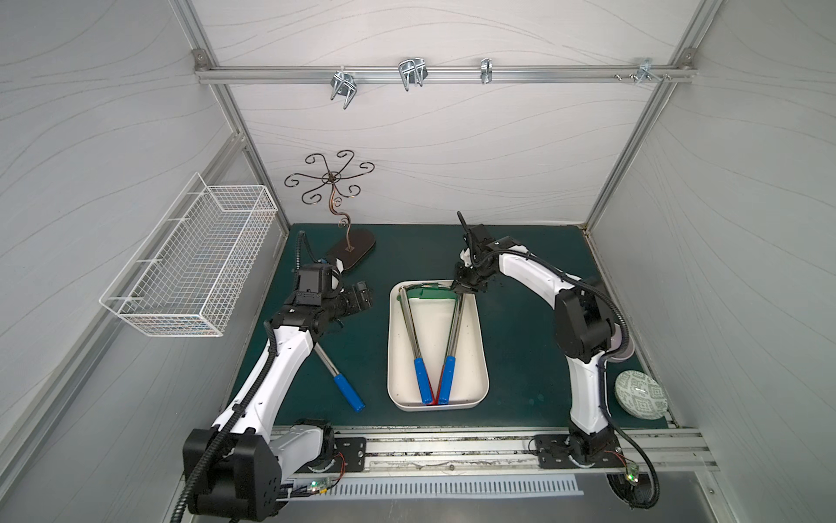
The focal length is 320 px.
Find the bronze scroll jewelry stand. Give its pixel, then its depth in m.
(341, 171), 0.948 m
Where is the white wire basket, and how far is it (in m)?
(190, 276), 0.700 m
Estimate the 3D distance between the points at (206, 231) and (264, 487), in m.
0.61
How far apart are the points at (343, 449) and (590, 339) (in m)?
0.61
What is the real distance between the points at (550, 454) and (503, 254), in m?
0.49
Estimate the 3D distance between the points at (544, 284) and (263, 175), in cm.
94.0
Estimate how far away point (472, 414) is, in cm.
81.0
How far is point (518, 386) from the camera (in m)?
0.86
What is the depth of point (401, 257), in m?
1.11
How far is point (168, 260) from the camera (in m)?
0.66
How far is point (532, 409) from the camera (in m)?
0.83
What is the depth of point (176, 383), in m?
0.71
